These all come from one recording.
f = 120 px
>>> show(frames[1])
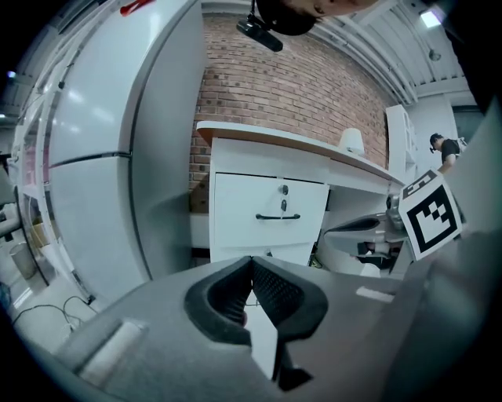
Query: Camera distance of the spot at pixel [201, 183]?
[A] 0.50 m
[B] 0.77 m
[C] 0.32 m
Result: B
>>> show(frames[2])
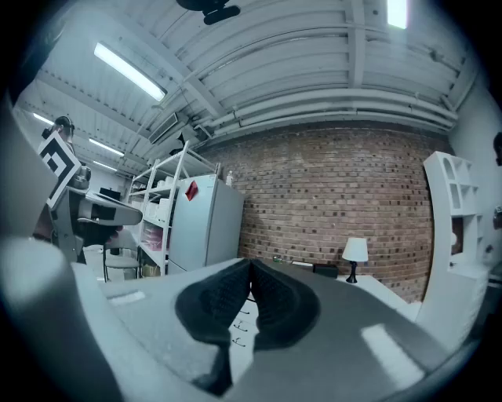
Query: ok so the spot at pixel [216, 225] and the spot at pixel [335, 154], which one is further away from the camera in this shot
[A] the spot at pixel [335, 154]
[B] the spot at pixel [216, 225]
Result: A
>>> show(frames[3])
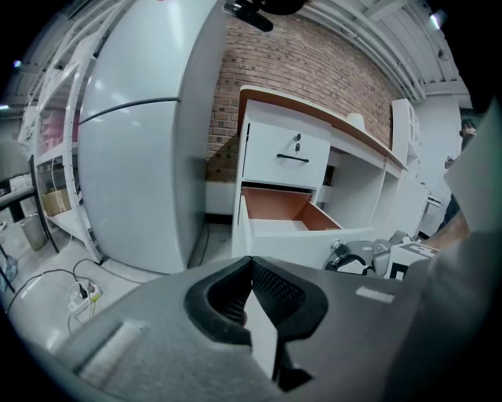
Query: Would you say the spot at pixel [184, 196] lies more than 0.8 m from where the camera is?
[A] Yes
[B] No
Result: B
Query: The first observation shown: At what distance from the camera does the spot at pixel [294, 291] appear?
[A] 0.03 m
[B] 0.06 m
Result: B
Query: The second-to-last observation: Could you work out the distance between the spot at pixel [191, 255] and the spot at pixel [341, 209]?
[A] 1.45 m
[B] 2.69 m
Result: A
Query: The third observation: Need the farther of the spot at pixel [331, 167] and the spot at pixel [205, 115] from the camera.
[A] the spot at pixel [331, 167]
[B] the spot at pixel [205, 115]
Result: A
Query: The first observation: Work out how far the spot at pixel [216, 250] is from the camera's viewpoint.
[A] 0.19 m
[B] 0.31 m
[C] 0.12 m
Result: B
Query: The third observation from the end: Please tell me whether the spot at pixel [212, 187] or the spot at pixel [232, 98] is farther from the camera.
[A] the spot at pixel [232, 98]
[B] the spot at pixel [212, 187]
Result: A
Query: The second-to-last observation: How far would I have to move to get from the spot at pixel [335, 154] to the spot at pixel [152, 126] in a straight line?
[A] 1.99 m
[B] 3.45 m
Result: B
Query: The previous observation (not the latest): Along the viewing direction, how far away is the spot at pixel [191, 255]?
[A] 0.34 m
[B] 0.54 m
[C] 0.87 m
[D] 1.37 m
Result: C
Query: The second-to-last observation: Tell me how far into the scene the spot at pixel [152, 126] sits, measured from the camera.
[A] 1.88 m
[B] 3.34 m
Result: A
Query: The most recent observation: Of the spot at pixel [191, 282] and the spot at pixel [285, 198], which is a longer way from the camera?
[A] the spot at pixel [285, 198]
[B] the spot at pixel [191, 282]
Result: A
